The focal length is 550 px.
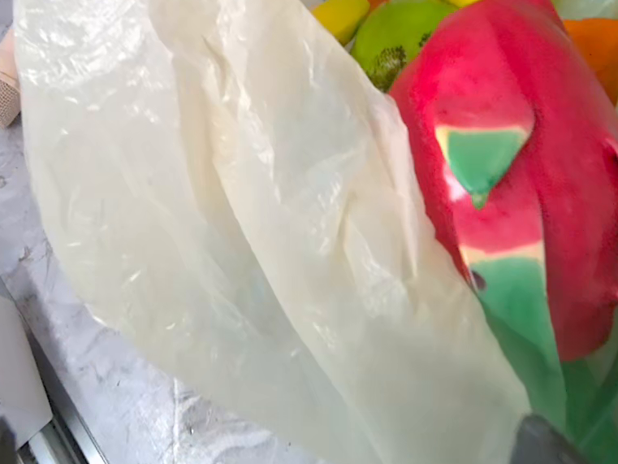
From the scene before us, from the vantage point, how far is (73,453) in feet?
1.121

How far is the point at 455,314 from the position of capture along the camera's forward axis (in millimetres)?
158

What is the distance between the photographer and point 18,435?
33.6cm

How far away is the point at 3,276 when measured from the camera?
0.399 metres

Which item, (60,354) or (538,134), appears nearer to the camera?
(538,134)

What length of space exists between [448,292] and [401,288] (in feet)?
0.043

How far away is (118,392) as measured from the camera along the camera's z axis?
13.45 inches

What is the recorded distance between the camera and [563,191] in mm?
166

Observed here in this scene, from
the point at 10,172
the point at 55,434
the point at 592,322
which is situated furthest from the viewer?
the point at 10,172

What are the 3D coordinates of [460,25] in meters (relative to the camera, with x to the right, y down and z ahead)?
(0.052, -0.068, 0.185)

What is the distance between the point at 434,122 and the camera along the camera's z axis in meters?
0.172

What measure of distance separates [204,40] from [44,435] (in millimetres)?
285

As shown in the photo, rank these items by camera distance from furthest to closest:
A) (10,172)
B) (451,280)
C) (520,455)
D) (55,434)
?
(10,172), (55,434), (451,280), (520,455)

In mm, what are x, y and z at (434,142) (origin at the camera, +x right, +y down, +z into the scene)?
(38, -27, 171)

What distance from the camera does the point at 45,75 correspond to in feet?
0.581

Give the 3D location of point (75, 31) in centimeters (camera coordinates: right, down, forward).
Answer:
(-7.9, -6.4, 17.1)

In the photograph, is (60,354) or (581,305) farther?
(60,354)

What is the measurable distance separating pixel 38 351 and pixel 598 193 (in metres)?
0.344

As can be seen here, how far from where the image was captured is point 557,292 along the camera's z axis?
0.564ft

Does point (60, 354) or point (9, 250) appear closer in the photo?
point (60, 354)

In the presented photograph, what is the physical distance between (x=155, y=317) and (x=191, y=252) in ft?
0.102

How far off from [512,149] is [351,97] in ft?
0.160

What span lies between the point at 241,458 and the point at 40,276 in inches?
7.63
